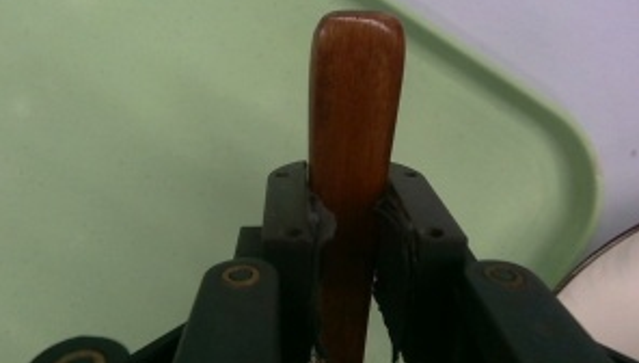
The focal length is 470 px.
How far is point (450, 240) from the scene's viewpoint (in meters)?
0.074

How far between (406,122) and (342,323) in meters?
0.097

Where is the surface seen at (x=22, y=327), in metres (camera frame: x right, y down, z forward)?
(-0.120, 0.059, 0.185)

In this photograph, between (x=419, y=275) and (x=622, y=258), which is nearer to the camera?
(x=419, y=275)

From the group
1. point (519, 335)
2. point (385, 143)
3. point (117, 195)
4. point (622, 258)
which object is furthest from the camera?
point (117, 195)

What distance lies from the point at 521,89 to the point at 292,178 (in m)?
0.106

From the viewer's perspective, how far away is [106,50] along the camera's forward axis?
17.9 cm

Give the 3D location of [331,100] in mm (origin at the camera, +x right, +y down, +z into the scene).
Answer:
(2, -14, 83)

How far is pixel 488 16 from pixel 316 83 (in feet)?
0.397

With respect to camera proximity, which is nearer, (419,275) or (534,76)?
(419,275)

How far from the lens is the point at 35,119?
7.13 inches

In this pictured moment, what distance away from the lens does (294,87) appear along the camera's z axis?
17.6cm

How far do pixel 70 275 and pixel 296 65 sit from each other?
122mm

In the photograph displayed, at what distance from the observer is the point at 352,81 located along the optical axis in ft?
0.266

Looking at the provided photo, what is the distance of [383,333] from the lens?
0.179m

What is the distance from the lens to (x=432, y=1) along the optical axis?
0.176 meters

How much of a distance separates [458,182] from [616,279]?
0.062m

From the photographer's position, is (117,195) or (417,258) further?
(117,195)

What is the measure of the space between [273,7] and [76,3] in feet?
0.255

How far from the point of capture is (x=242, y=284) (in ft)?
0.224

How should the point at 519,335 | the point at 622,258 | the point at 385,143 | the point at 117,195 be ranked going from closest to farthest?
the point at 519,335 < the point at 385,143 < the point at 622,258 < the point at 117,195

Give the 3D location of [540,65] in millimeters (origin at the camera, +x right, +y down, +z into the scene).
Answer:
(82, -43, 176)

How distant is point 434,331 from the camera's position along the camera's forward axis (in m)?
0.077
